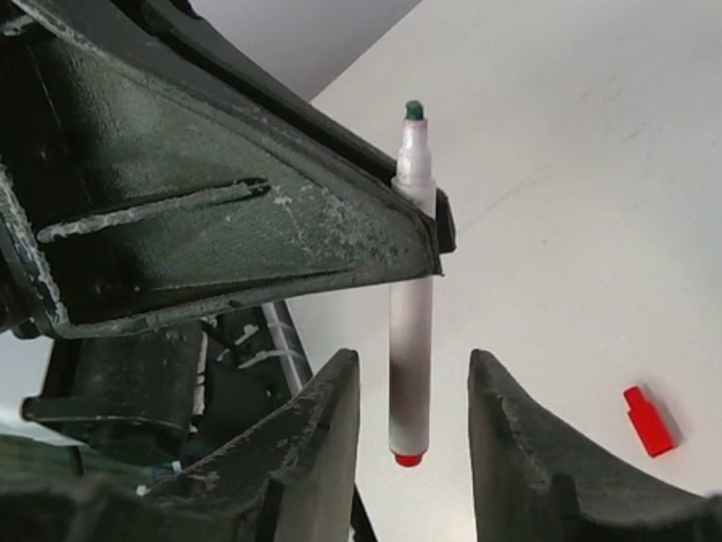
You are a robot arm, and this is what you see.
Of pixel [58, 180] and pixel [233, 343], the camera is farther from pixel [233, 343].
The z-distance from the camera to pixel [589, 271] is 34.7 cm.
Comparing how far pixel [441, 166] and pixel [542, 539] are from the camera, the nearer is pixel [542, 539].
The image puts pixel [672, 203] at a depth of 33.2 cm.
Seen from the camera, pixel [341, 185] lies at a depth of 11.9 cm.
